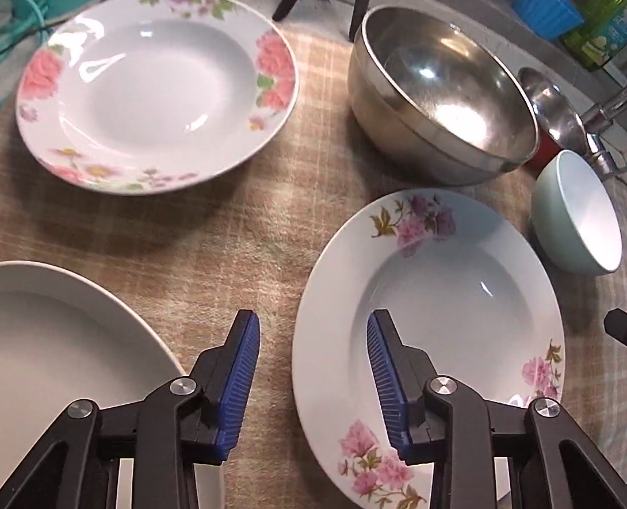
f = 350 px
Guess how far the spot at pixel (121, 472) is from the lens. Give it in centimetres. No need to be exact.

13 centimetres

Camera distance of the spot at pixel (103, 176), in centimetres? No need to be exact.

15 centimetres

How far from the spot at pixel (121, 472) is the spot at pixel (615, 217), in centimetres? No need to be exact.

41 centimetres

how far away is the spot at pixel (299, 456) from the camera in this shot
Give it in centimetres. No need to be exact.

16 centimetres

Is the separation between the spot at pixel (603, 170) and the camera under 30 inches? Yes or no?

yes

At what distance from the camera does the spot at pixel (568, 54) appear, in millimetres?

386 millimetres

